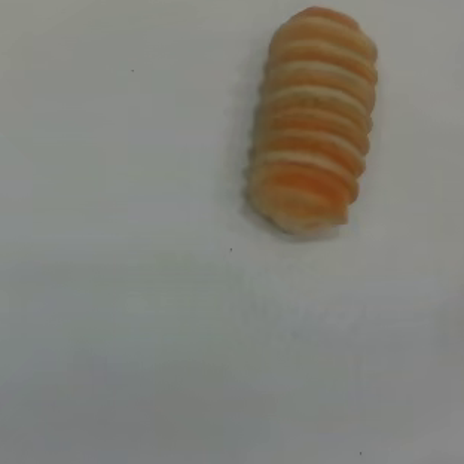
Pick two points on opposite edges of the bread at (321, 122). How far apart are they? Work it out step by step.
Physical size ≈ 6.3 cm
Edges: (258, 113), (370, 129)
Apparent size = √((370 - 258)² + (129 - 113)²) = 113 px
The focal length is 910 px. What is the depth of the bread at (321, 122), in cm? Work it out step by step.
Depth = focal length · physical size / apparent size = 910 · 6.3 / 113 = 50.7 cm
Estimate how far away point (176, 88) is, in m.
0.556
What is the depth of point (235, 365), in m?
0.473
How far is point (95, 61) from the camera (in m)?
0.565
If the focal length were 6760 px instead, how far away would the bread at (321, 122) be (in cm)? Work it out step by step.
Depth = focal length · physical size / apparent size = 6760 · 6.3 / 113 = 376.9 cm
